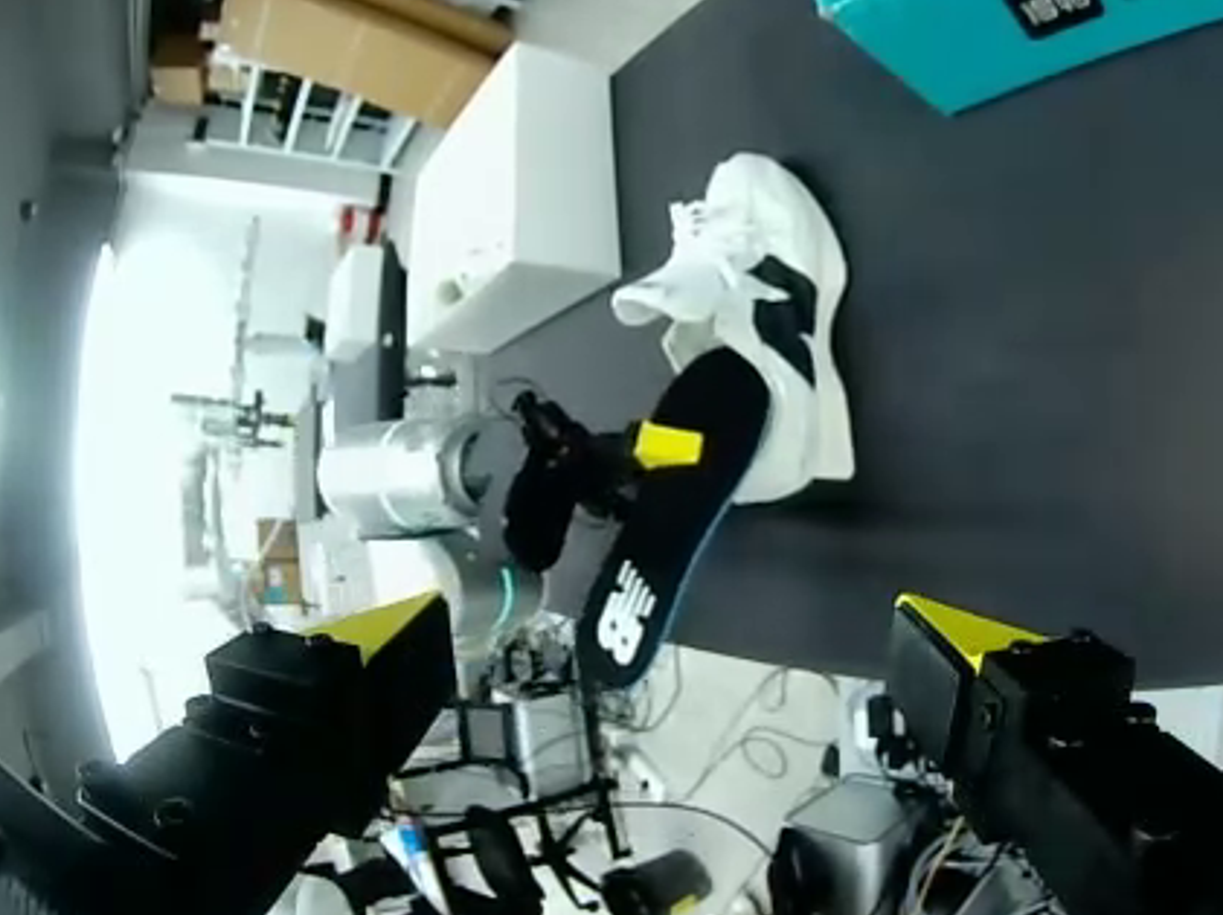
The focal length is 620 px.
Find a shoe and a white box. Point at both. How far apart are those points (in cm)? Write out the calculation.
Shoe: at (750, 283), depth ~ 44.1 cm
White box: at (512, 198), depth ~ 61.3 cm
Difference across the image ~ 25.8 cm
Depth difference = 61.3 - 44.1 = 17.2 cm
Total distance = sqrt(difference across the image**2 + depth difference**2) = sqrt(25.8**2 + 17.2**2) = 31.0 cm
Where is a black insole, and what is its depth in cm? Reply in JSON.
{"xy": [718, 393], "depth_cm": 42.3}
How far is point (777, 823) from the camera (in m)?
1.366
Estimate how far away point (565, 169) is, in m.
0.668
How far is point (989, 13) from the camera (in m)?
0.277
